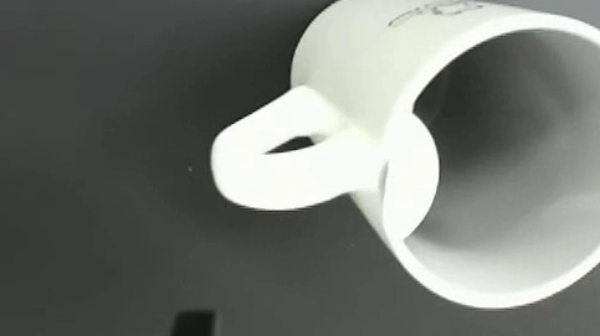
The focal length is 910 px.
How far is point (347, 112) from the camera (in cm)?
27.8
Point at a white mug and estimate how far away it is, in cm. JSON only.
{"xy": [468, 106], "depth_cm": 35.8}
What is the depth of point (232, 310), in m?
0.39
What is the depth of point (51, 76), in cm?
33.5
